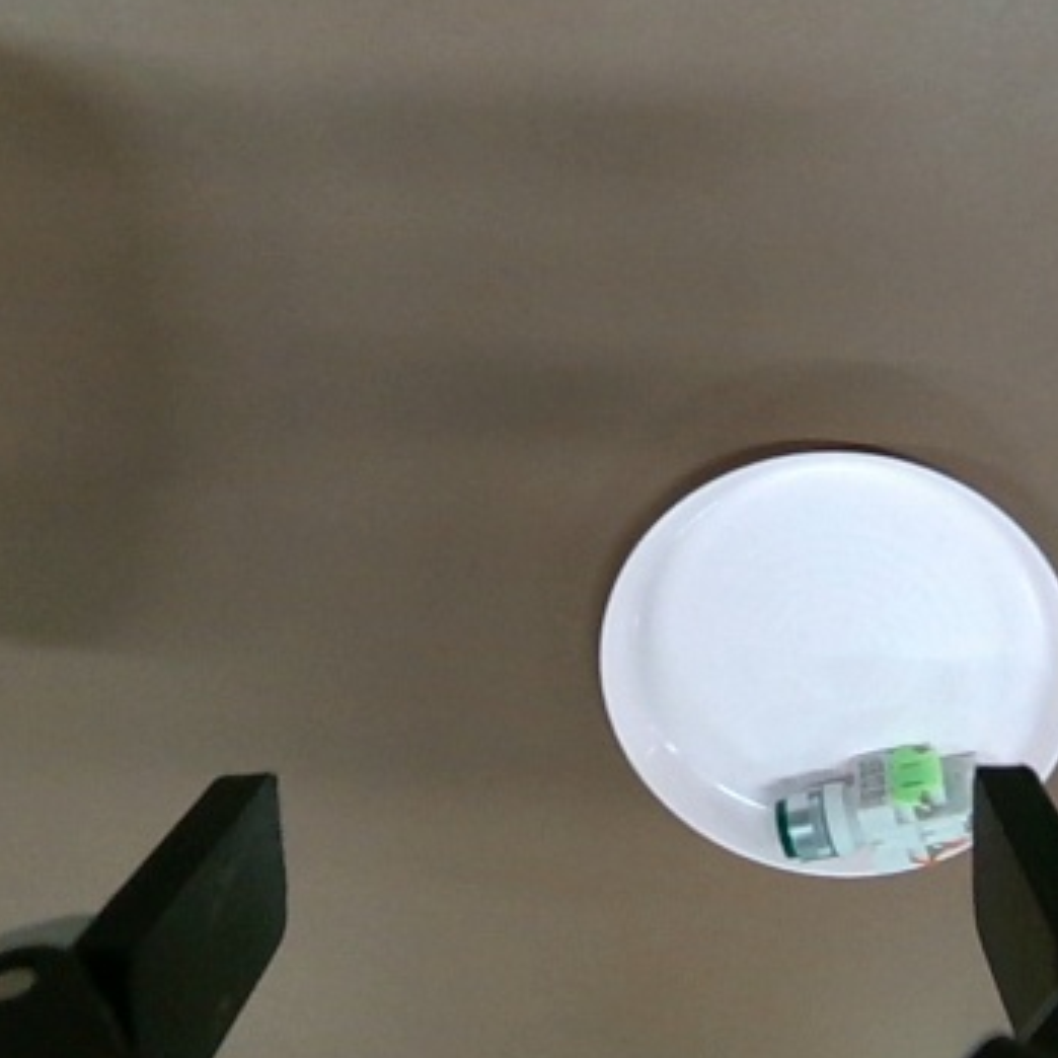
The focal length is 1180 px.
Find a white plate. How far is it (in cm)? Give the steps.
Pixel: (825, 609)
Endpoints: (649, 784), (1019, 529)
Size in pixels = sqrt((1019 - 649)**2 + (784 - 529)**2) = 449 px
Physical size ~ 18.2 cm
Distance = focal length * physical size / size in pixels = 1180 * 18.2 / 449 = 47.8 cm
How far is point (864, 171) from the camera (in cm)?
42.0
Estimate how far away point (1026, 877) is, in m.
0.12
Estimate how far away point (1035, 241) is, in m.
0.42
